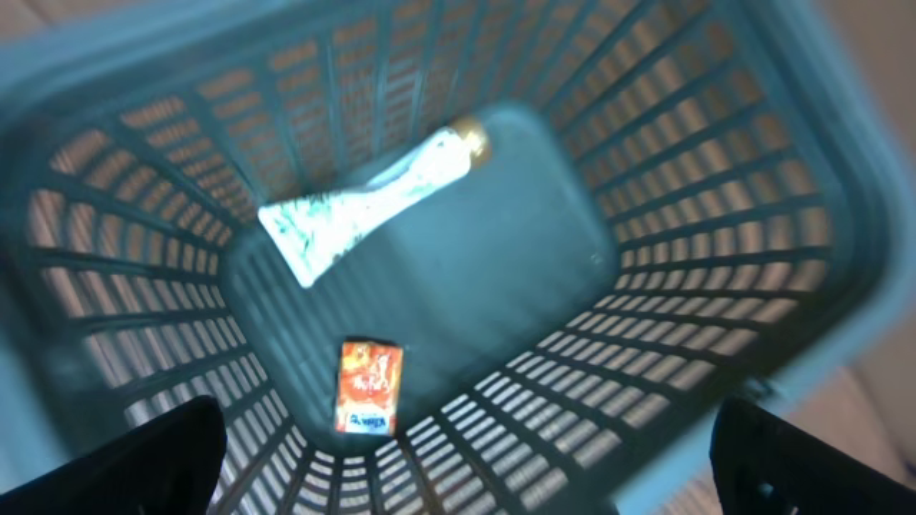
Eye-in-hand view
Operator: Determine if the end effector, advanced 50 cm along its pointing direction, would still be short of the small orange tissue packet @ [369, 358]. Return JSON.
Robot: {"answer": false}
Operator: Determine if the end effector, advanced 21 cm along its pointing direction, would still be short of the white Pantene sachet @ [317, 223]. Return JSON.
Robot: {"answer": true}
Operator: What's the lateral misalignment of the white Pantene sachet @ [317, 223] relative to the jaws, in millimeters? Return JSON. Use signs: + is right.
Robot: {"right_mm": -120}
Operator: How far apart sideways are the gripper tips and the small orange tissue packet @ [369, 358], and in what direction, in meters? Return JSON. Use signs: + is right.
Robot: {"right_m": -0.077}
